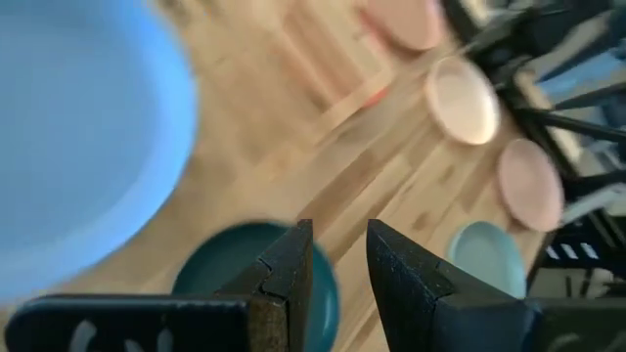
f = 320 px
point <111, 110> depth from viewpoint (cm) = 19
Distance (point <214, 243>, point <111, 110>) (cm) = 20
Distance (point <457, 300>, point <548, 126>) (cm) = 89
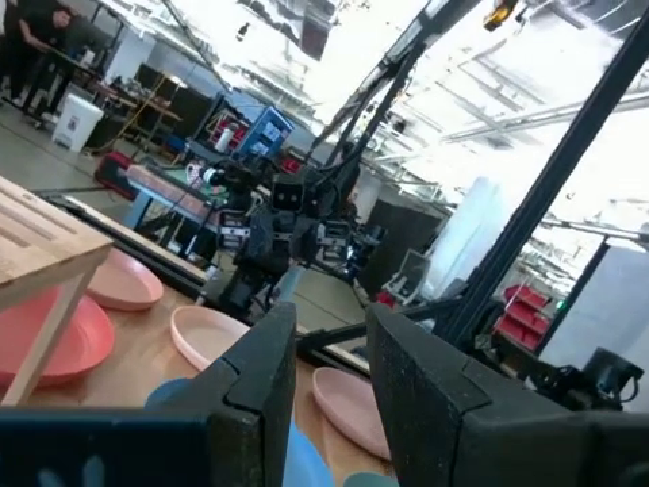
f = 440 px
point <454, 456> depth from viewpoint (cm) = 6
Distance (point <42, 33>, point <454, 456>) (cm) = 616
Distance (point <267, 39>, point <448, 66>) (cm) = 219
